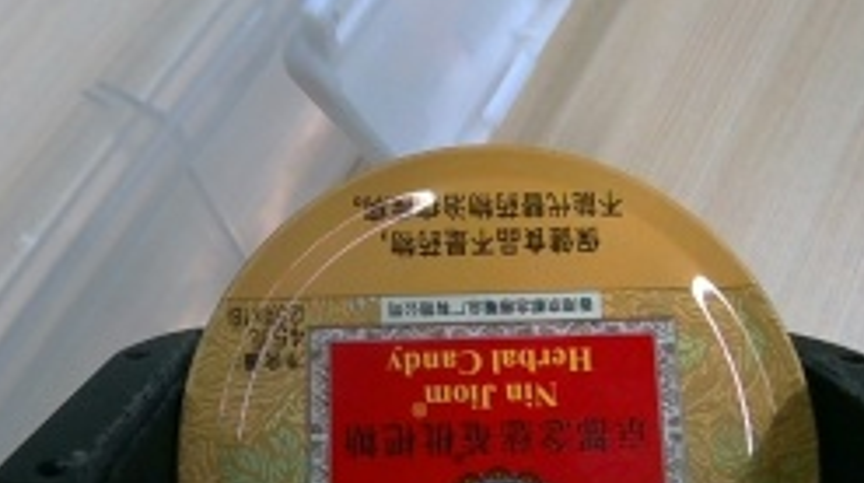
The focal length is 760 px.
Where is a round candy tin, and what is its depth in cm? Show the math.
Position in the image: (501, 446)
Edge pixels: (183, 446), (813, 446)
Apparent size = 813 - 183 = 630 px
True size ≈ 6.5 cm
Distance = focal length × true size / apparent size = 760 × 6.5 / 630 = 7.8 cm
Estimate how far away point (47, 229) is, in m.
0.223
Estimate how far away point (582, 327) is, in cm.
7.8
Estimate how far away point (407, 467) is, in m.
0.076
